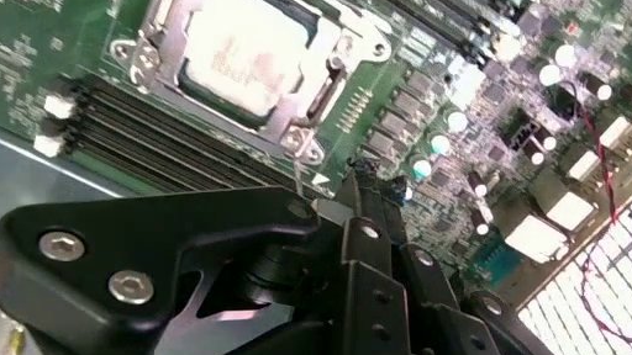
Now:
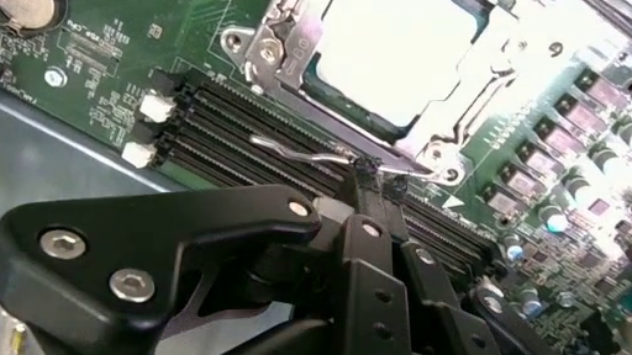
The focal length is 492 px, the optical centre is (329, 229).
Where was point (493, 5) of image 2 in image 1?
[319, 16]
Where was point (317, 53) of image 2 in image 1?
[186, 58]
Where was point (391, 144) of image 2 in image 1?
[257, 131]
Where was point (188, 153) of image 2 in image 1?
[93, 144]
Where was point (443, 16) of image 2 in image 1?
[281, 26]
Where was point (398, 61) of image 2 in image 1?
[250, 62]
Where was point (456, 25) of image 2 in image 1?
[291, 33]
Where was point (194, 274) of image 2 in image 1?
on the gripper
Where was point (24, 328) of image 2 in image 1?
on the gripper
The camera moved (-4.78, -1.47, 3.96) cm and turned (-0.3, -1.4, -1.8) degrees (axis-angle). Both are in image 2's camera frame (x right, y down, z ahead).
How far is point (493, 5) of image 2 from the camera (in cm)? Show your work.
Same point in image 1: (319, 16)
Lens distortion: small
Corrected for the turn = (319, 16) rotated by (0.3, 1.4, 1.8) degrees = (338, 13)
Disparity in x = 338 − 493 = -155 px
Pixels from centre = 338 − 329 = 9 px
Depth = (focal length × move right − pixels from centre × move ahead) ÷ disparity = (492 × (-4.78) − 9 × 3.96) ÷ (-155) = (-2351.76 − 35.64) ÷ (-155) = -2387.4 ÷ (-155) = 15.4 cm
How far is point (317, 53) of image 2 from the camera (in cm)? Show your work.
Same point in image 1: (186, 58)
Lens distortion: small
Corrected for the turn = (186, 58) rotated by (0.3, 1.4, 1.8) degrees = (204, 52)
Disparity in x = 204 − 317 = -113 px
Pixels from centre = 204 − 329 = -125 px
Depth = (focal length × move right − pixels from centre × move ahead) ÷ disparity = (492 × (-4.78) − (-125) × 3.96) ÷ (-113) = (-2351.76 − (-495)) ÷ (-113) = -1856.76 ÷ (-113) = 16.4 cm
